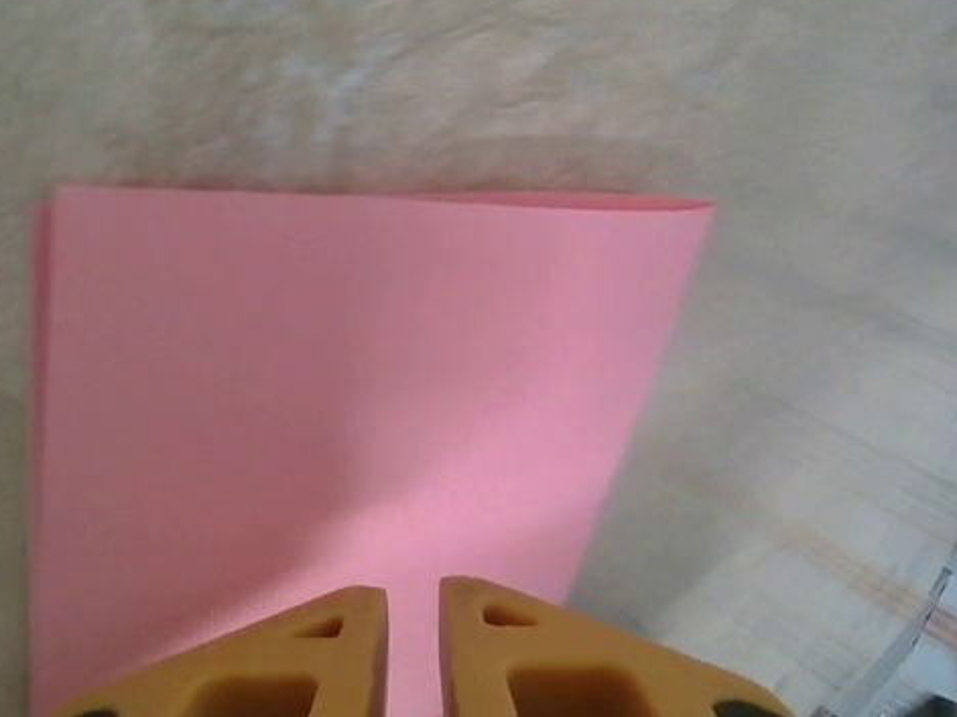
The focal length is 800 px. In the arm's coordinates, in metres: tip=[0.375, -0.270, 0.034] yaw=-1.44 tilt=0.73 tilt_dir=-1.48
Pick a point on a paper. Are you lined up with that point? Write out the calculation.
Paper: at (350, 370)
Spot straight below the gripper: (335, 550)
Gap right in the image ≈ 0.003 m
Gap up in the image ≈ 0.027 m
Image right, in the arm's axes = (cos(yaw), sin(yaw)) = (cos(-1.44), sin(-1.44)) = (0.130, -0.991)
Image up, in the arm's axes = (-sin(yaw), cos(yaw)) = (0.991, 0.130)
Move = gap right × image right + gap up × image up = 0.003 × (0.130, -0.991) + 0.027 × (0.991, 0.130) = (0.027, 0.001) m
Goal = tip + move = (0.375, -0.270) + (0.027, 0.001) = (0.402, -0.269) m
Length of the move = √(0.027² + 0.001²) = 0.027 m
Lined up (within 0.02 m)? 0.027 ≥ 0.02, so no
